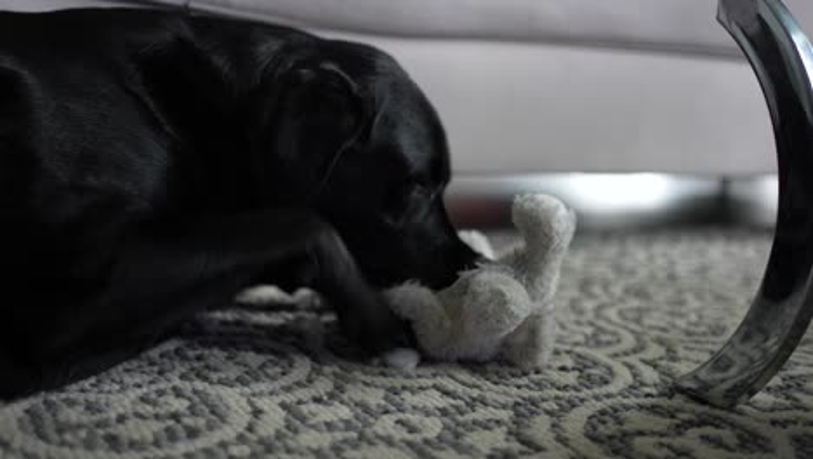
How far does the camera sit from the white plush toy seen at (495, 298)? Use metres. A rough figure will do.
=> 1.14 m
